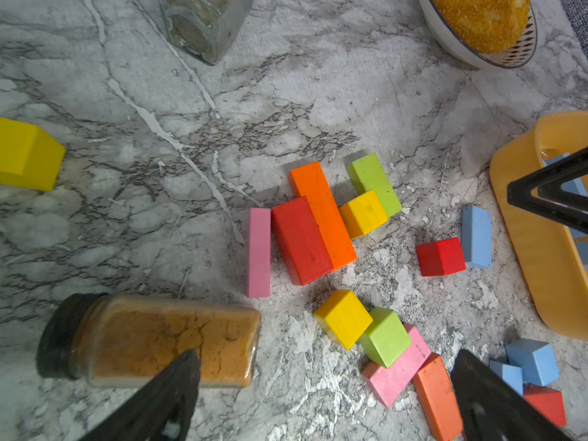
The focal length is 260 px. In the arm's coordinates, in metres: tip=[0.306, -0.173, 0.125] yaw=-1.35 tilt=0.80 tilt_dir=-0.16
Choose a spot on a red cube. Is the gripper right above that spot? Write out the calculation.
Red cube: at (440, 257)
Going straight down, the gripper lands at: (268, 323)
Gap right in the picture ≈ 0.145 m
Gap up in the picture ≈ 0.048 m
Picture right, in the arm's axes = (cos(yaw), sin(yaw)) = (cos(-1.35), sin(-1.35)) = (0.219, -0.976)
Picture up, in the arm's axes = (-sin(yaw), cos(yaw)) = (0.976, 0.219)
Move = gap right × picture right + gap up × picture up = 0.145 × (0.219, -0.976) + 0.048 × (0.976, 0.219) = (0.079, -0.131) m
Goal = tip + move = (0.306, -0.173) + (0.079, -0.131) = (0.385, -0.304) m
Length of the move = √(0.079² + (-0.131)²) = 0.153 m
Lined up (within 0.02 m)? 0.153 ≥ 0.02, so no
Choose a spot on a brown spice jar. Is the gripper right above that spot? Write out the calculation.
Brown spice jar: at (152, 340)
Going straight down, the gripper lands at: (268, 323)
Gap right in the picture ≈ -0.069 m
Gap up in the picture ≈ -0.001 m
Picture right, in the arm's axes = (cos(yaw), sin(yaw)) = (cos(-1.35), sin(-1.35)) = (0.219, -0.976)
Picture up, in the arm's axes = (-sin(yaw), cos(yaw)) = (0.976, 0.219)
Move = gap right × picture right + gap up × picture up = -0.069 × (0.219, -0.976) + (-0.001) × (0.976, 0.219) = (-0.016, 0.067) m
Goal = tip + move = (0.306, -0.173) + (-0.016, 0.067) = (0.290, -0.106) m
Length of the move = √((-0.016)² + 0.067²) = 0.069 m
Lined up (within 0.02 m)? 0.069 ≥ 0.02, so no
